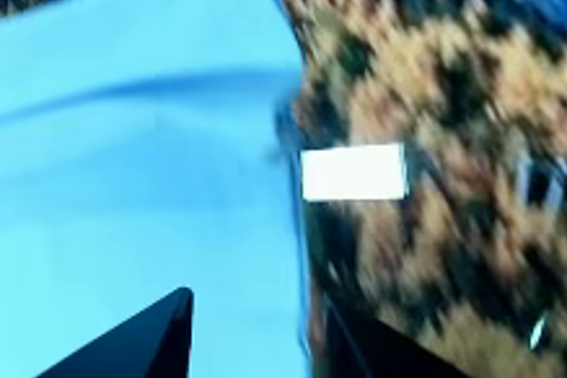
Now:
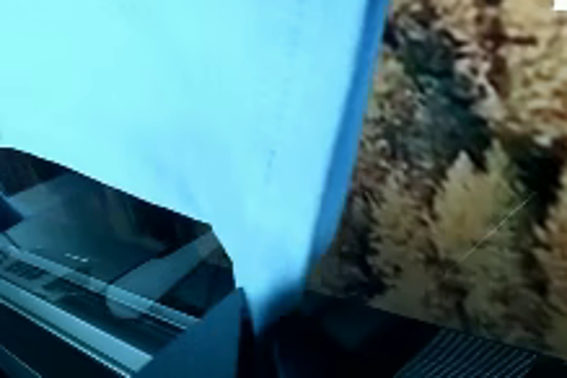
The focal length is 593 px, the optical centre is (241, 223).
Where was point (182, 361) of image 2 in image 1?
on the gripper
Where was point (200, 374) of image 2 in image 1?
on the gripper
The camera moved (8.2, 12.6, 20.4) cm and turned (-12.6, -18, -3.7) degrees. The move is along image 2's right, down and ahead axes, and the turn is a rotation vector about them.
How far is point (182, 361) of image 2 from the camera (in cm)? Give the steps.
Same point in image 1: it moves with the camera, so can't triangulate
Estimated depth ≈ 11.3 cm
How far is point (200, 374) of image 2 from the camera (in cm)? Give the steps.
Same point in image 1: it moves with the camera, so can't triangulate
Estimated depth ≈ 10.7 cm
